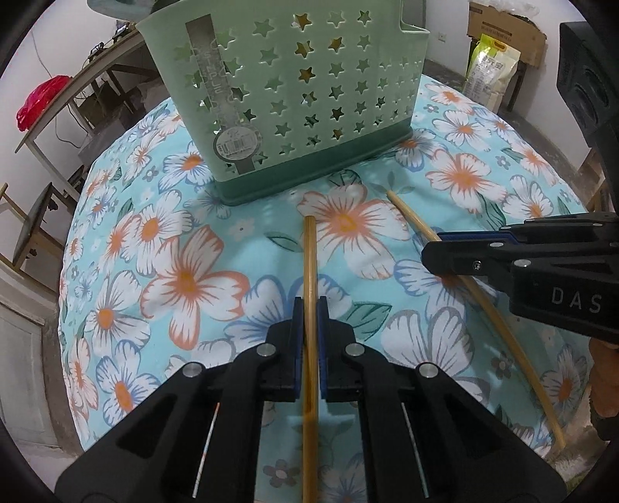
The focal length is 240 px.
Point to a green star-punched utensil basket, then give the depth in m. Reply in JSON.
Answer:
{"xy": [294, 97], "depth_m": 0.115}

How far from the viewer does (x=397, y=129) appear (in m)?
0.174

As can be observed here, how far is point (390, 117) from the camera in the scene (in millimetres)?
159

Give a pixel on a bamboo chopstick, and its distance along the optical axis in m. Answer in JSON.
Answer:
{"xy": [310, 255], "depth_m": 0.133}

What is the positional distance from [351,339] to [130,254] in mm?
161

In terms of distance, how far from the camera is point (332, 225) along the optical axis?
14.2cm

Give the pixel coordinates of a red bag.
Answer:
(39, 101)

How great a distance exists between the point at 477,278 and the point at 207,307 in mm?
159

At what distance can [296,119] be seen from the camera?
0.129 metres

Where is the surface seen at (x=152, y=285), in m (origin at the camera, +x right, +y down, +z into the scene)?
(-0.102, 0.025, 0.126)

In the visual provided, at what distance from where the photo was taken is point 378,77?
0.122 meters

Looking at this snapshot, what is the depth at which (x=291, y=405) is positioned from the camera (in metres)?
0.095

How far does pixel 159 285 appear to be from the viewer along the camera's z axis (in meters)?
0.126

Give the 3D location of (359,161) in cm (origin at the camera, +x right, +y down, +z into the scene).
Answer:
(3.7, -6.3, 16.8)

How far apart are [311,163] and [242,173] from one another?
0.048 meters

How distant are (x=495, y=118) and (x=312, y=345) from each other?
1.026ft

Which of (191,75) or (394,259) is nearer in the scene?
(191,75)

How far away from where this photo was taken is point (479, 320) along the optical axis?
4.05 inches

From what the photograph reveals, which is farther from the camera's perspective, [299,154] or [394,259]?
[299,154]

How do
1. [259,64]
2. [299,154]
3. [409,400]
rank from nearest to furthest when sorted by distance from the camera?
[409,400] < [259,64] < [299,154]
